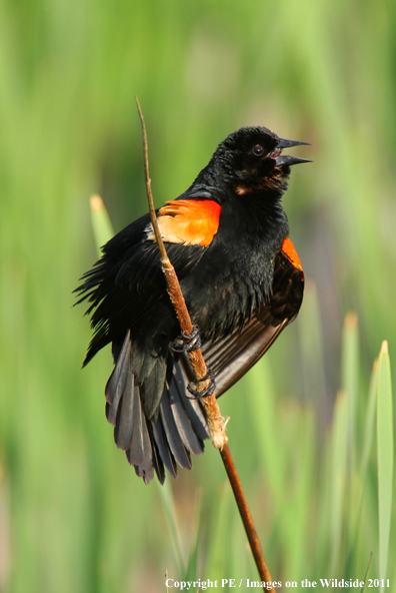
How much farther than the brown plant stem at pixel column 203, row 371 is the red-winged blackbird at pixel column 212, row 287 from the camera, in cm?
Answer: About 8.6 cm.
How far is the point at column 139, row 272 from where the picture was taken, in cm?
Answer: Around 56.9 cm.
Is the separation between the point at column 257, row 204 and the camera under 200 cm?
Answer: yes
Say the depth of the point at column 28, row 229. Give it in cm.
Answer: Close to 68.3 cm.
